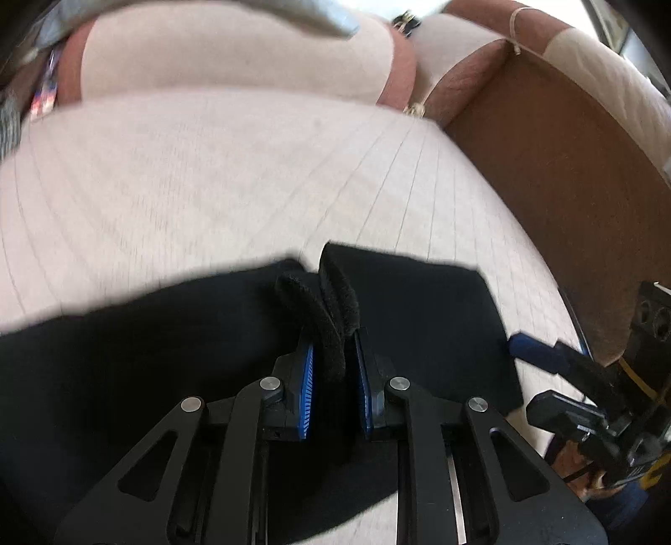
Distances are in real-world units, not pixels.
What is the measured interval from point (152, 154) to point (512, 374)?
1.271 ft

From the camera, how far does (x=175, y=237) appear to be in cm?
15.4

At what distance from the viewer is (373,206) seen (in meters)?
0.24

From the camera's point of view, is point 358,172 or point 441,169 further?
point 441,169

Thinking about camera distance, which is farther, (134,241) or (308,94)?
(308,94)

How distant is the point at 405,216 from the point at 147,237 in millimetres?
229

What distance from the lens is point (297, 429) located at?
63mm

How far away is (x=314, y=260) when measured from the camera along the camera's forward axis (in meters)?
0.18

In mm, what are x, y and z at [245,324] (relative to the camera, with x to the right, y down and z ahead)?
(-44, 26, 125)

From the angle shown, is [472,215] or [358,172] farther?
[472,215]

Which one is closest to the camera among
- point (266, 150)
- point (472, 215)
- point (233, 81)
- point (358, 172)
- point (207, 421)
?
point (207, 421)

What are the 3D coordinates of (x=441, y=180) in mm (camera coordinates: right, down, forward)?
(160, -136, 335)

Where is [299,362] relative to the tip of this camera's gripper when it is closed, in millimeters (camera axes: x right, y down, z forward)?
(-12, -2, -40)

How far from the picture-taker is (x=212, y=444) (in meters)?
0.06

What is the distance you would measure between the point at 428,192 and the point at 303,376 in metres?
0.28

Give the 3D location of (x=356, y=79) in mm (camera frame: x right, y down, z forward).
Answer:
(52, -401, 423)

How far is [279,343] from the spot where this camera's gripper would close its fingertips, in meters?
0.03

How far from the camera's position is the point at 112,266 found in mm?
125

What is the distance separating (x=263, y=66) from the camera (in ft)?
1.13

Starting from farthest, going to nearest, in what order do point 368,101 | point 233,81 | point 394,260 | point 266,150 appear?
point 368,101 > point 233,81 > point 266,150 > point 394,260

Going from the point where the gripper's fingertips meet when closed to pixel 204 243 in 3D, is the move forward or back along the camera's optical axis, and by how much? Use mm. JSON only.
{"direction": "forward", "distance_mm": 29}

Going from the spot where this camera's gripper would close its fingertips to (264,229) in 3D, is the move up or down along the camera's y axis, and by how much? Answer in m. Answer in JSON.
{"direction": "up", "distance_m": 0.067}

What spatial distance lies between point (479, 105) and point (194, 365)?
746 mm

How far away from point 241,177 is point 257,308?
0.434ft

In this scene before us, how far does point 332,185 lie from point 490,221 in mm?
253

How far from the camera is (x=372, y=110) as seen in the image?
420 millimetres

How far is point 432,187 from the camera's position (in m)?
0.31
